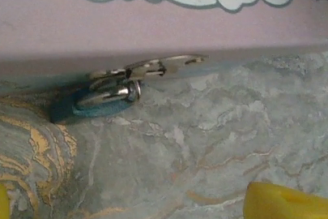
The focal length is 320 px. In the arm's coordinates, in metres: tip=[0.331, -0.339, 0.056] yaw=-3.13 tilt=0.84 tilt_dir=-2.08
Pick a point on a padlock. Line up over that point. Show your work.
Padlock: at (99, 100)
Where the gripper would land: (79, 190)
Offset right in the picture: about -0.009 m (as if seen from straight overhead; perspective puts the point's pixel right of the landing spot)
Offset up in the picture: about 0.029 m
Picture right, in the arm's axes = (cos(yaw), sin(yaw)) = (cos(-3.13), sin(-3.13)) = (-1.000, -0.012)
Picture up, in the arm's axes = (-sin(yaw), cos(yaw)) = (0.012, -1.000)
Move = offset right * picture right + offset up * picture up = -0.009 * (-1.000, -0.012) + 0.029 * (0.012, -1.000) = (0.009, -0.029) m
Goal = tip + move = (0.331, -0.339) + (0.009, -0.029) = (0.340, -0.368) m
Distance to move = sqrt(0.009^2 + (-0.029)^2) = 0.030 m
Lined up to begin with (within 0.02 m)? 0.030 >= 0.02, so no
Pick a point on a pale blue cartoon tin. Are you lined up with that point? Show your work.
Pale blue cartoon tin: at (102, 7)
Where the gripper would land: (79, 190)
Offset right in the picture: about -0.026 m (as if seen from straight overhead; perspective puts the point's pixel right of the landing spot)
Offset up in the picture: about 0.038 m
Picture right, in the arm's axes = (cos(yaw), sin(yaw)) = (cos(-3.13), sin(-3.13)) = (-1.000, -0.012)
Picture up, in the arm's axes = (-sin(yaw), cos(yaw)) = (0.012, -1.000)
Move = offset right * picture right + offset up * picture up = -0.026 * (-1.000, -0.012) + 0.038 * (0.012, -1.000) = (0.026, -0.038) m
Goal = tip + move = (0.331, -0.339) + (0.026, -0.038) = (0.357, -0.377) m
Distance to move = sqrt(0.026^2 + (-0.038)^2) = 0.046 m
Lined up (within 0.02 m)? 0.046 >= 0.02, so no
